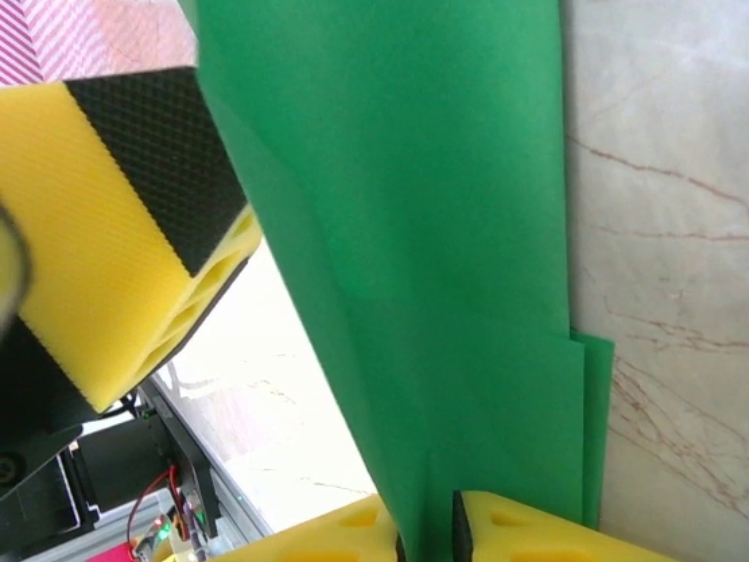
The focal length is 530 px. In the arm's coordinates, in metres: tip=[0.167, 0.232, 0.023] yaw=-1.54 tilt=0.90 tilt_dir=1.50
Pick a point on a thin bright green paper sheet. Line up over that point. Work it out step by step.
Thin bright green paper sheet: pixel (391, 123)
Going straight down, the gripper lands at: (433, 517)
Gap right in the image ≈ -0.008 m
Gap up in the image ≈ 0.065 m
Image right, in the arm's axes = (cos(yaw), sin(yaw)) = (cos(-1.54), sin(-1.54)) = (0.031, -1.000)
Image up, in the arm's axes = (-sin(yaw), cos(yaw)) = (1.000, 0.031)
Move = gap right · image right + gap up · image up = -0.008 · (0.031, -1.000) + 0.065 · (1.000, 0.031) = (0.065, 0.010) m
New position = tip + move = (0.167, 0.232) + (0.065, 0.010) = (0.232, 0.242) m
Distance to move = √(0.065² + 0.010²) = 0.066 m
Already lined up (within 0.02 m)? 0.066 ≥ 0.02, so no
